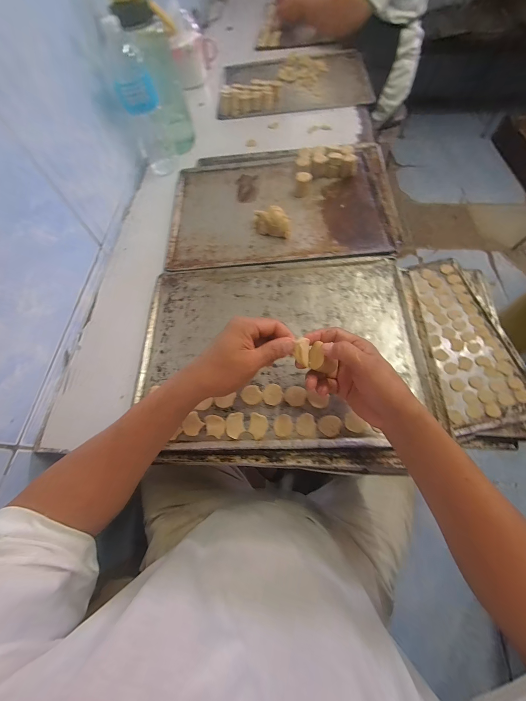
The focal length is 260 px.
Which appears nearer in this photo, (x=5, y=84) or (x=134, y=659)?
(x=134, y=659)

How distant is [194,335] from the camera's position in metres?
0.462

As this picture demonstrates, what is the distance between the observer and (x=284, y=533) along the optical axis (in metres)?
0.373

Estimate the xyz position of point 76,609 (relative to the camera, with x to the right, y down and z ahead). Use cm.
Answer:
(-20.6, 28.6, 28.9)

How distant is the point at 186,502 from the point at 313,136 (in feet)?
3.084

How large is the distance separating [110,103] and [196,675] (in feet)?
3.064

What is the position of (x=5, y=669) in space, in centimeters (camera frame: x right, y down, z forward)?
(-16.9, 20.9, 17.2)

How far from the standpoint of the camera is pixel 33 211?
0.413 m

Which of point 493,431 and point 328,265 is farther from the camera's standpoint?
point 493,431

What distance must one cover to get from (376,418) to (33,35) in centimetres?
75.1

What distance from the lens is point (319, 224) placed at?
55.0cm

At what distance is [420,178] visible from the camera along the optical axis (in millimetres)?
1828

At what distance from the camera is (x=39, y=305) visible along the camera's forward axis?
1.397 feet

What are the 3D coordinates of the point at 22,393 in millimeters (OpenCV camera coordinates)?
(-367, 65, 398)

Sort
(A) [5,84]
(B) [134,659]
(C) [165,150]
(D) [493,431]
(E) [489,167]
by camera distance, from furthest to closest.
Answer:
(E) [489,167] → (C) [165,150] → (D) [493,431] → (A) [5,84] → (B) [134,659]

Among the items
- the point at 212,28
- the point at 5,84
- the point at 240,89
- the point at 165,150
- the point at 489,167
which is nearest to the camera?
the point at 5,84

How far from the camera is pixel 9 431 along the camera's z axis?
0.382 metres

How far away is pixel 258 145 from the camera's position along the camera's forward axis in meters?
0.719

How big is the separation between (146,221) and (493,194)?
198.3 centimetres

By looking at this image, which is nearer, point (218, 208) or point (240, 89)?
point (218, 208)

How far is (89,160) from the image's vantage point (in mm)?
515

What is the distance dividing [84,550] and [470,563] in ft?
1.388

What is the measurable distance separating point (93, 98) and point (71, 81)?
6.3 cm
